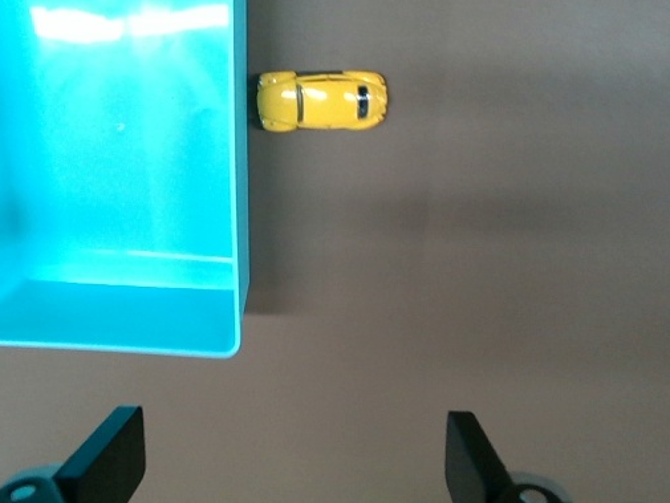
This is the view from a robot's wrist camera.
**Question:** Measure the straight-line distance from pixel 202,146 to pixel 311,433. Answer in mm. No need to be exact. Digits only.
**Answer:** 324

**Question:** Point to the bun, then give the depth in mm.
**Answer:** bun not visible

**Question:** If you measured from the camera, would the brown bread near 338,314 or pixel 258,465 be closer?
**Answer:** no brown bread visible

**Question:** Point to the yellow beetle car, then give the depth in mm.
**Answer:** 320,102, 408 millimeters

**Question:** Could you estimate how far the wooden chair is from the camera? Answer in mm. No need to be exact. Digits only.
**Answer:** not in this picture

